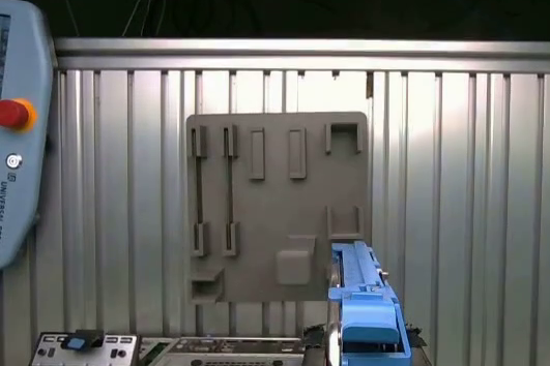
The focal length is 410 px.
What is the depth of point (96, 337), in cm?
35.2
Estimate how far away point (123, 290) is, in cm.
48.2
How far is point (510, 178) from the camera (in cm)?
47.7
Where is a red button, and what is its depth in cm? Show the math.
Location: (15, 115)
Opposite edges: (14, 100), (14, 128)
Size in the image = 128 - 100 = 28 px
True size: about 2.9 cm
Distance from the camera = focal length * true size / size in the image = 410 * 2.9 / 28 = 42.5 cm
